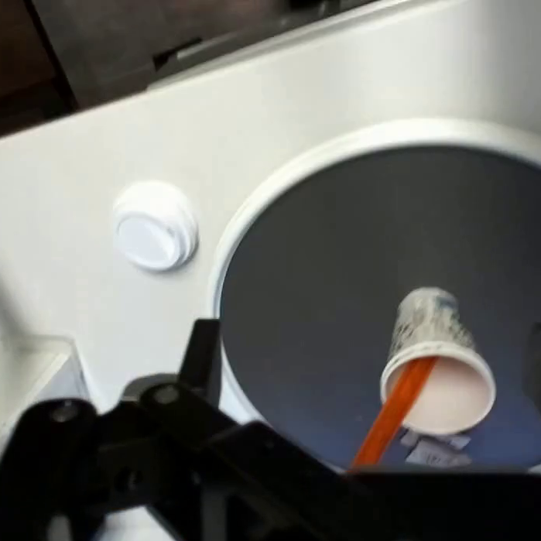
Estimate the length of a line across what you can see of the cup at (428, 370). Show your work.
Actual span ≈ 12.8 cm
Opposite edges: (398, 308), (458, 431)
Span in pixels = √((458 − 398)² + (431 − 308)²) = 137 px
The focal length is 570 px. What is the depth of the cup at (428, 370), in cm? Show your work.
Depth = focal length × actual span ÷ span in pixels = 570 × 12.8 ÷ 137 = 53.3 cm
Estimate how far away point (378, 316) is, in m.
0.58
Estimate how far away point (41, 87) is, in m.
1.32
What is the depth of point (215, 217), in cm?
58.0
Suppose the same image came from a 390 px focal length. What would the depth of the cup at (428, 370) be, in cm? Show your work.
Depth = focal length × actual span ÷ span in pixels = 390 × 12.8 ÷ 137 = 36.4 cm
